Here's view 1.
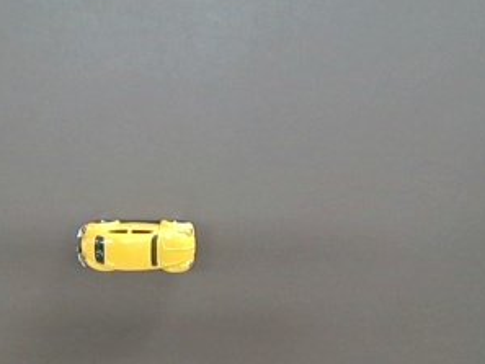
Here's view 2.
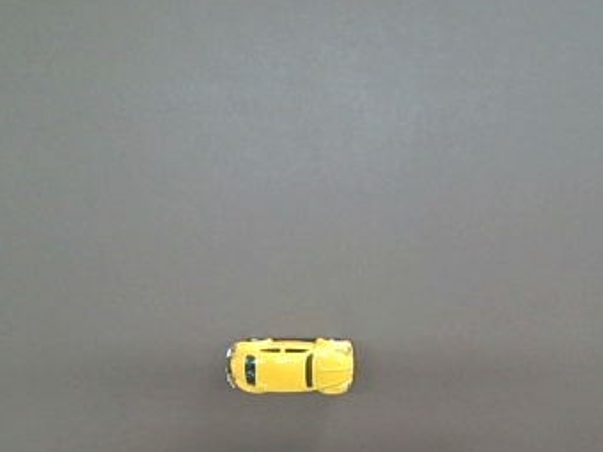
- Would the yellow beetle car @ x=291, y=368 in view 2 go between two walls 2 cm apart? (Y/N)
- N
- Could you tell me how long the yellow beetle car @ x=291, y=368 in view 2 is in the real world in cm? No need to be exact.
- 11 cm
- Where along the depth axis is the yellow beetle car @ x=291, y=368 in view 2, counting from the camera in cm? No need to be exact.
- 57 cm
